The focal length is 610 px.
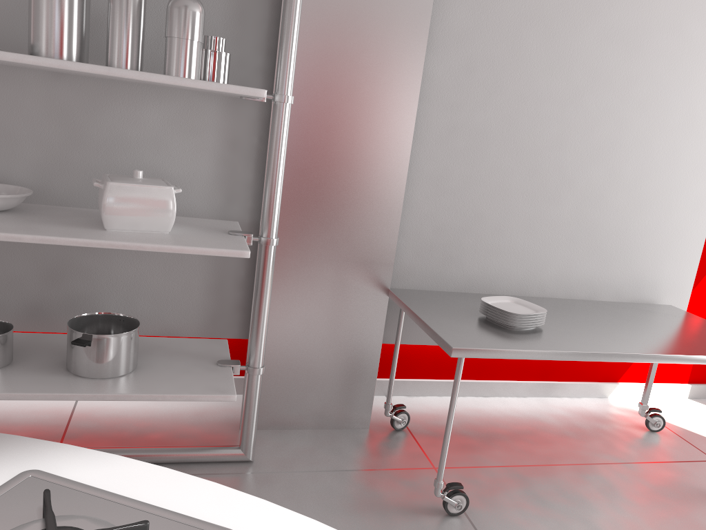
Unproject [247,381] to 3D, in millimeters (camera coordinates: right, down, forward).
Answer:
(-410, 450, 2370)

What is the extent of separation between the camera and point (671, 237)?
311 centimetres

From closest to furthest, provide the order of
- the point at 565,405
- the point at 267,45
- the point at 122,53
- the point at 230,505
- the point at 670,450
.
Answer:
the point at 230,505 < the point at 122,53 < the point at 267,45 < the point at 670,450 < the point at 565,405

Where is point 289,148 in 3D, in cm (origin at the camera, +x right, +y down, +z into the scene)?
(-25, -47, 244)

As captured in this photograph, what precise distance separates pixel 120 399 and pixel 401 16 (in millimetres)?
1770

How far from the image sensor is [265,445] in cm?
260

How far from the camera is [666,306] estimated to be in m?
3.10

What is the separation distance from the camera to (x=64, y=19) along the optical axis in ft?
5.94

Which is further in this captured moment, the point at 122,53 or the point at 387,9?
the point at 387,9

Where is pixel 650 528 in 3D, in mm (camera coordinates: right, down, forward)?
(1156, 1022, 2377)

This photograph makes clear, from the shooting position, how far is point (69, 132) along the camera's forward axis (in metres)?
2.29

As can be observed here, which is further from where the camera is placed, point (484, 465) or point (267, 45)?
point (484, 465)

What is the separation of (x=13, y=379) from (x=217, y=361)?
68 centimetres

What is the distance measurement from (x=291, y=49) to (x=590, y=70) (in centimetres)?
146

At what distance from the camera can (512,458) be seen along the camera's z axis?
2.77 meters

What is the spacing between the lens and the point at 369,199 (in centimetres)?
258

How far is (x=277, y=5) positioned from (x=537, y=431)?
231 centimetres

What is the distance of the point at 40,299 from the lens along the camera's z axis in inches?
95.1

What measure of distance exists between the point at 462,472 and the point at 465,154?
138 cm

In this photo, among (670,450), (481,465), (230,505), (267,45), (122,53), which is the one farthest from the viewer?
(670,450)

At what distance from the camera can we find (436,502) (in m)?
2.36

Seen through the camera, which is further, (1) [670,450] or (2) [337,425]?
(1) [670,450]

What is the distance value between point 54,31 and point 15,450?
4.68 feet
